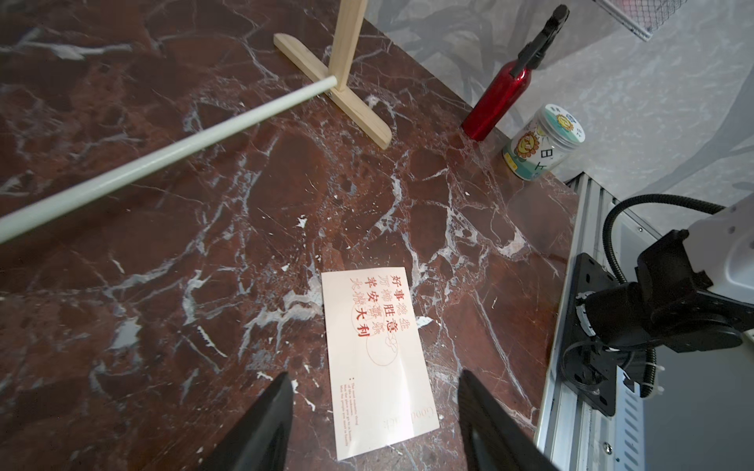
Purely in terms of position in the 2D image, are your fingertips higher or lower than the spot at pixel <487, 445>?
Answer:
higher
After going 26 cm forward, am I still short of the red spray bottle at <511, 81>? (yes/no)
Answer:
yes
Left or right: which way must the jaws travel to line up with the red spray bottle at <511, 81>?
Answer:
right
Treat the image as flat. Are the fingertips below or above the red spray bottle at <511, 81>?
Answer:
below
